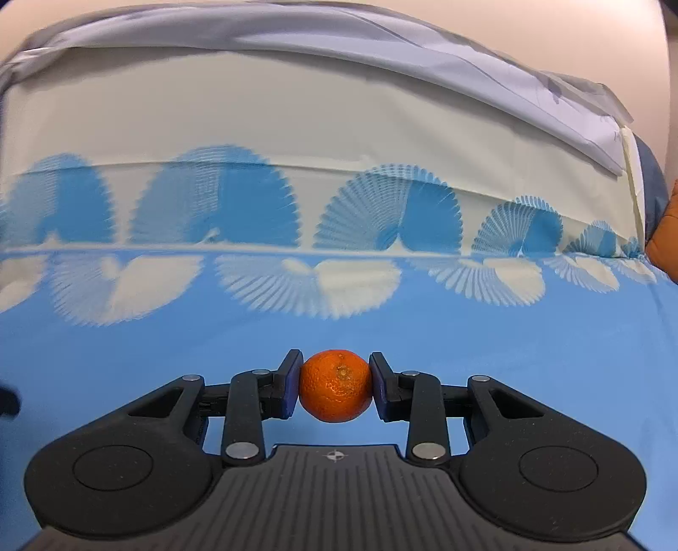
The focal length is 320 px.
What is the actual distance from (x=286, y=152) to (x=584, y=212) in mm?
705

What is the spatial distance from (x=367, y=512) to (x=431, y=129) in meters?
0.553

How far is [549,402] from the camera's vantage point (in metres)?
0.262

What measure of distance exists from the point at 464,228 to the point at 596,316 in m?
0.296

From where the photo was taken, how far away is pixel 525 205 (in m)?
0.553

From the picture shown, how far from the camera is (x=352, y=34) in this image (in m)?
0.395

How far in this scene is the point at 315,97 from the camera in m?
0.432

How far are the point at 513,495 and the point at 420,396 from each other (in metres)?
0.045

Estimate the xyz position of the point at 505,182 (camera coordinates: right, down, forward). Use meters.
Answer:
(0.327, -0.197, 0.532)

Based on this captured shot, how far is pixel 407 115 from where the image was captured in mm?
465

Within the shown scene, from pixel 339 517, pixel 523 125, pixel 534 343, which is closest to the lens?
pixel 339 517

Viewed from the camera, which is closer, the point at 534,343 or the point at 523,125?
the point at 534,343

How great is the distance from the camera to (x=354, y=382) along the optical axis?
0.121 meters

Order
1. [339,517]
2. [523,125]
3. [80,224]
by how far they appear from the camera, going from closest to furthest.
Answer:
[339,517] → [80,224] → [523,125]

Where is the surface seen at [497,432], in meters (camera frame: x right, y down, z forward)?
(0.036, 0.033, 0.059)

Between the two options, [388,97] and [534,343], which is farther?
[388,97]

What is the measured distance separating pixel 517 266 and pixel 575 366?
0.263 meters

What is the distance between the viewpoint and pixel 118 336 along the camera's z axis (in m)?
0.309

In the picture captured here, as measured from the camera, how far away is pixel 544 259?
0.566 meters

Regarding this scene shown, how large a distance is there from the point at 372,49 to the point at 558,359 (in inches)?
20.69

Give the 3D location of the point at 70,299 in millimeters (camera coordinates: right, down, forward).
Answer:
(-395, 24, 345)

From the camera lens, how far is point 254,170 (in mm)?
450

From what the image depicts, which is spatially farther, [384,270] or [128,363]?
[384,270]
